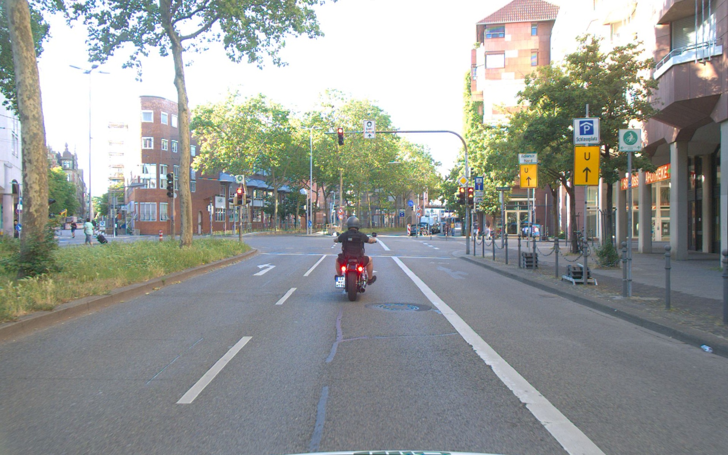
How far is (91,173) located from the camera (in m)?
37.4

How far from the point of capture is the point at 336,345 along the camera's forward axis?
24.9ft

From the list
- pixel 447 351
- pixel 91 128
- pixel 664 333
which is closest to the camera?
pixel 447 351

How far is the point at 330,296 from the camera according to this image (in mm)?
12757

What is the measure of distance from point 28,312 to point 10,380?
11.1 feet

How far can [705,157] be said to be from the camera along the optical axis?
2733cm

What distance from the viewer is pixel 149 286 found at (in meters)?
13.3

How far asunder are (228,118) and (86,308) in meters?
61.6

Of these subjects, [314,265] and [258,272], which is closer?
[258,272]

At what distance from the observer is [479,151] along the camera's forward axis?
59286mm

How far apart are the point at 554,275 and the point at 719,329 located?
7954 millimetres

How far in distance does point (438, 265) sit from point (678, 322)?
1267 cm

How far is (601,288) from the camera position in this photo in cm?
1337

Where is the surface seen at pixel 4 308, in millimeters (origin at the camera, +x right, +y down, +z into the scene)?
(-5073, 1117, 8508)

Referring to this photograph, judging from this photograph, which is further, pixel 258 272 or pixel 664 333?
pixel 258 272

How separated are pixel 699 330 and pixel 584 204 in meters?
43.1

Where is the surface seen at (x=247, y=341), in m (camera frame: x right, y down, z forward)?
(-1.60, 1.46, 7.98)

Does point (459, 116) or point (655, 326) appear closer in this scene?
point (655, 326)

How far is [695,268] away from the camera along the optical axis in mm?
18089

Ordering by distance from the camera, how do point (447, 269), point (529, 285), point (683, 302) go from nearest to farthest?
1. point (683, 302)
2. point (529, 285)
3. point (447, 269)

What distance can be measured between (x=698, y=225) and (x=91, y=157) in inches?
1332

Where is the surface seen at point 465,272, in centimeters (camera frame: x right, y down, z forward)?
(297, 143, 1911)

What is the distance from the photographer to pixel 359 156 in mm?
72089
